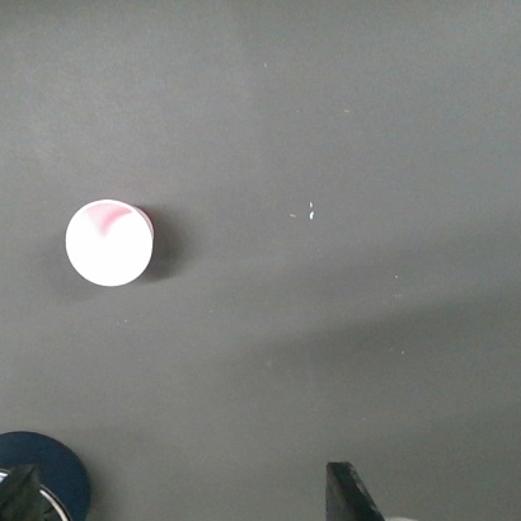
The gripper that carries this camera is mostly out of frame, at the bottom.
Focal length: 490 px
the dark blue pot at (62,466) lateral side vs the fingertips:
left
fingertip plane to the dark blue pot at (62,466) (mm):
375
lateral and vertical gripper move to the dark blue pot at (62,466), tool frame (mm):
left 163, down 147
